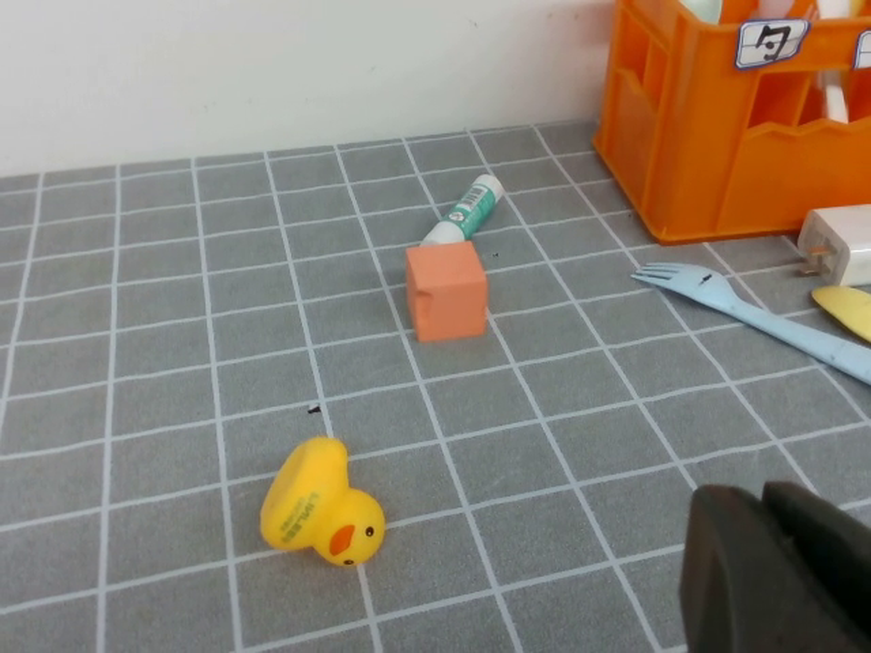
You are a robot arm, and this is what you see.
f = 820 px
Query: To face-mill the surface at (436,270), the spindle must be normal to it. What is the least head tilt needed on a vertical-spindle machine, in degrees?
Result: 2
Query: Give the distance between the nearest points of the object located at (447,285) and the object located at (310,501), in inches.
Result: 4
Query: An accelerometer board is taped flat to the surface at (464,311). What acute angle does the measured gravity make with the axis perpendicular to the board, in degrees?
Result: 90
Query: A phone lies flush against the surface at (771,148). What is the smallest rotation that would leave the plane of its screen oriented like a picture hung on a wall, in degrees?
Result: 1
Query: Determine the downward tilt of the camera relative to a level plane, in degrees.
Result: 40
